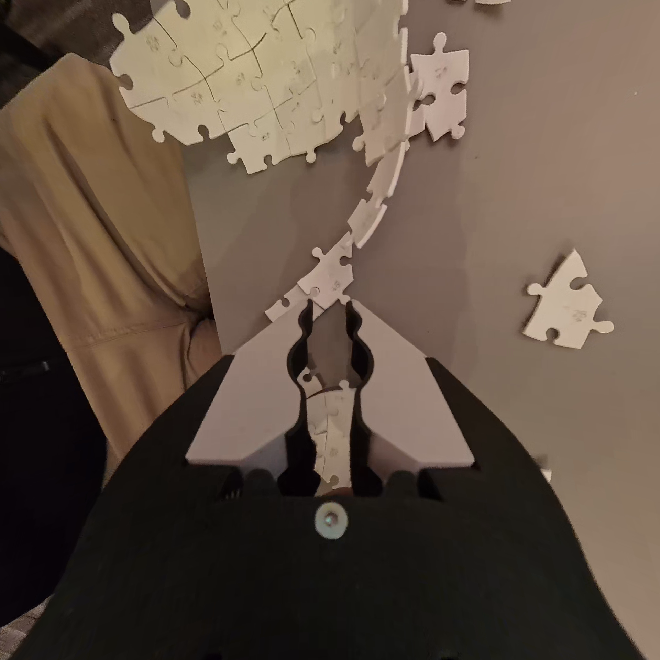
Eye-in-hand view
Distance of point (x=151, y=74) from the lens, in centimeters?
Estimated at 13.3 cm.

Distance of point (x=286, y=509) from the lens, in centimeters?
Estimated at 5.1 cm.

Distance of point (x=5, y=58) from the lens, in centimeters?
Estimated at 115.5 cm.

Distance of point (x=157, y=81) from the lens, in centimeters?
Estimated at 13.5 cm.

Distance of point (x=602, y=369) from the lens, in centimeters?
Estimated at 12.6 cm.

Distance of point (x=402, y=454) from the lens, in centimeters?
Estimated at 6.5 cm.

